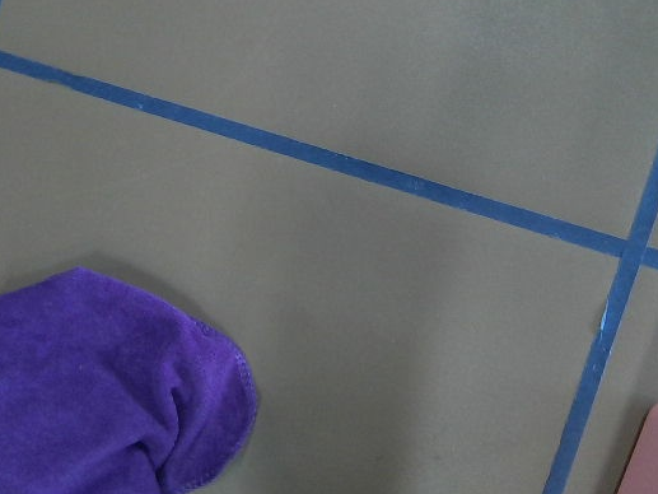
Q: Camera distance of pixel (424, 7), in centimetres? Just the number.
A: 31.9
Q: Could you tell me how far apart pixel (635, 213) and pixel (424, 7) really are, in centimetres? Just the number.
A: 15.9
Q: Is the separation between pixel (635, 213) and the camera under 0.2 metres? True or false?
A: False
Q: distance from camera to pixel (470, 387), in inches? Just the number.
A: 12.5
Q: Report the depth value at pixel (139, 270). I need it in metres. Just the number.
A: 0.356
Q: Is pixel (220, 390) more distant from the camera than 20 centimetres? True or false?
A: True
